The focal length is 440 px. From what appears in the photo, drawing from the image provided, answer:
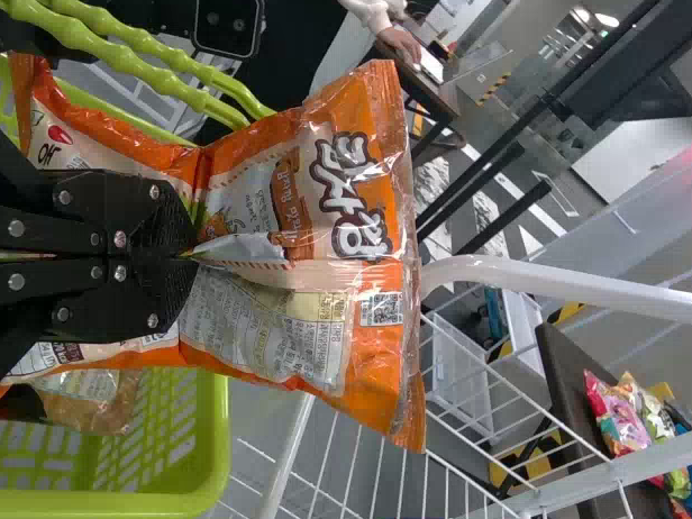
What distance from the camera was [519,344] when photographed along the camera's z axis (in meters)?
1.70

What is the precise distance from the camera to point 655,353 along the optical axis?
1527 mm

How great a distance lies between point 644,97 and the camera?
1.65m

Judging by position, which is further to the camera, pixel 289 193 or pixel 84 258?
pixel 289 193

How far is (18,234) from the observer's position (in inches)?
3.74

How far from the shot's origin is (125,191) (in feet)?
0.42

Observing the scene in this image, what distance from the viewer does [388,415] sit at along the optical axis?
0.449 feet

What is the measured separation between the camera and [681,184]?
181.1cm

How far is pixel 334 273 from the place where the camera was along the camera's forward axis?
135mm

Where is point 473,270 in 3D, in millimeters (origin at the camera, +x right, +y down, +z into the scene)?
(83, 7, 290)

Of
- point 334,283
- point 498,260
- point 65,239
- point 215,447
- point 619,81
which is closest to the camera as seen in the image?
point 65,239

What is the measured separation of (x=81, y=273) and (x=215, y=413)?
0.17 m

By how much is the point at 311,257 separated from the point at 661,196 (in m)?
2.22

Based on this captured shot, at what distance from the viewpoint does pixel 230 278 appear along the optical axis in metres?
0.16

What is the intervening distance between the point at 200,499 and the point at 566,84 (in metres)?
1.98

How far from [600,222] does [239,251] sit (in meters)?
2.33

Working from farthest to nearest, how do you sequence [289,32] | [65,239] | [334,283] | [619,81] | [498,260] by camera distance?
[619,81]
[289,32]
[498,260]
[334,283]
[65,239]

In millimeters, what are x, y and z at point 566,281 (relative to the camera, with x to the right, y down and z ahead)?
(141, 14, 282)

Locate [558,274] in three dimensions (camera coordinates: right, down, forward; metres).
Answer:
(0.138, 0.010, 0.287)

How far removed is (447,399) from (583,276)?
1.76m

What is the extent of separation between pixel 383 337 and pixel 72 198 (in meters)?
0.09

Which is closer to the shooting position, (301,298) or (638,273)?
(301,298)

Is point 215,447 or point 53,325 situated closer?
point 53,325
